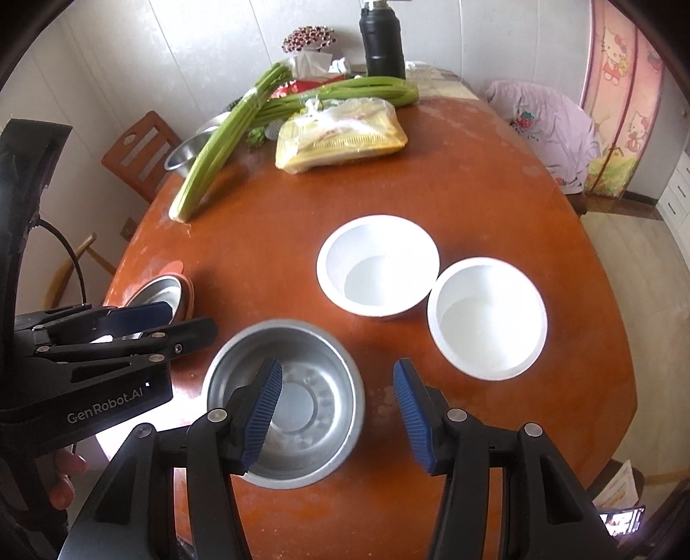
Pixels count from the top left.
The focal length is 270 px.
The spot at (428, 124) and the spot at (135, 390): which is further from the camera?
The spot at (428, 124).
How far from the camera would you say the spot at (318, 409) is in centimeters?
Approx. 22.7 cm.
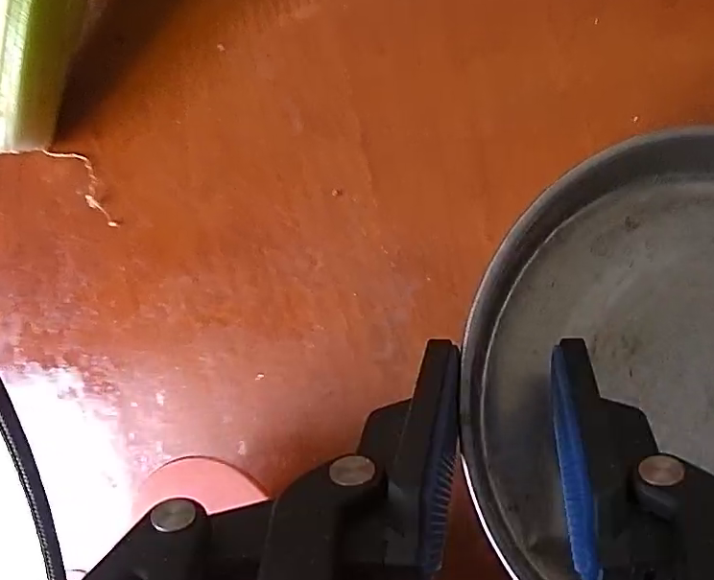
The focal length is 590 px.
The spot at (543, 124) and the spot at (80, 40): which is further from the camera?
The spot at (80, 40).
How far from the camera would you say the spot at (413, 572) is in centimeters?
Approx. 7.3 cm.
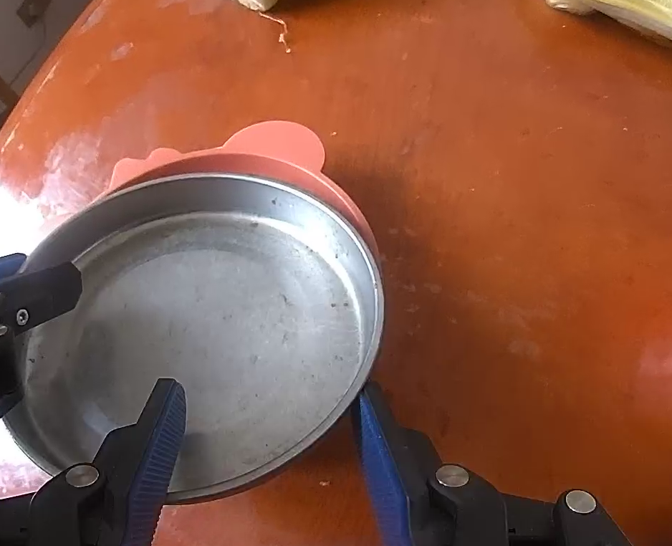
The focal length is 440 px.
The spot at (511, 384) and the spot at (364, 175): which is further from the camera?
The spot at (364, 175).
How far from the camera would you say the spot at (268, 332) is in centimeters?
Approx. 14.8 cm.
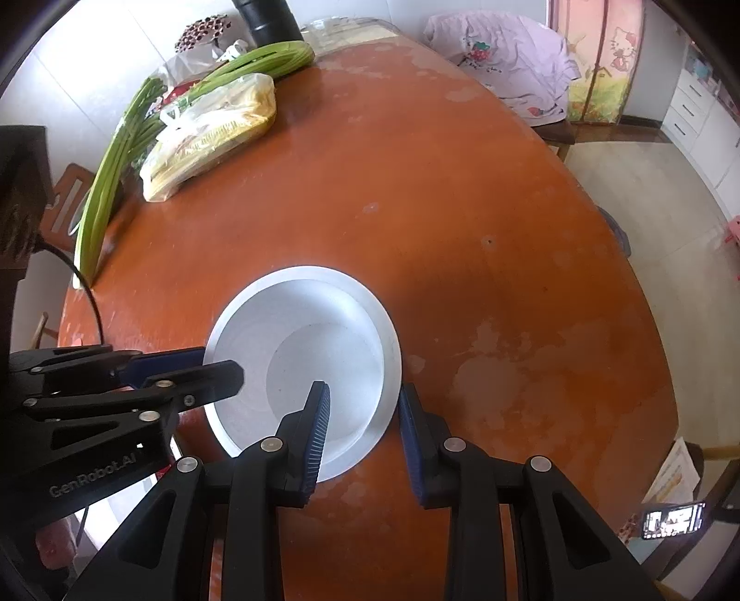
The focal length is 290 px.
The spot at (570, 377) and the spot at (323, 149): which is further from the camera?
The spot at (323, 149).
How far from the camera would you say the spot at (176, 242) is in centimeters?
Approx. 26.7 cm.
